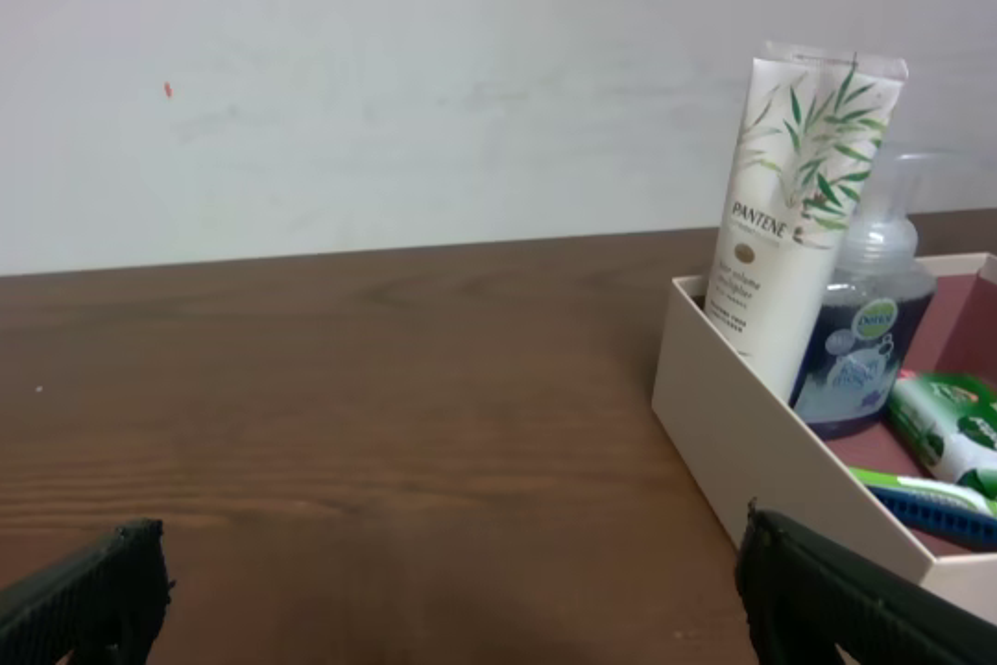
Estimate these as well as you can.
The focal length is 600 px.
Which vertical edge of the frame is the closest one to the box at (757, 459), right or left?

right

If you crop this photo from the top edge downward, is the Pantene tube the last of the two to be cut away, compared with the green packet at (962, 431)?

no

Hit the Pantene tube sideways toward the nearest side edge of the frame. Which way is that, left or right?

right

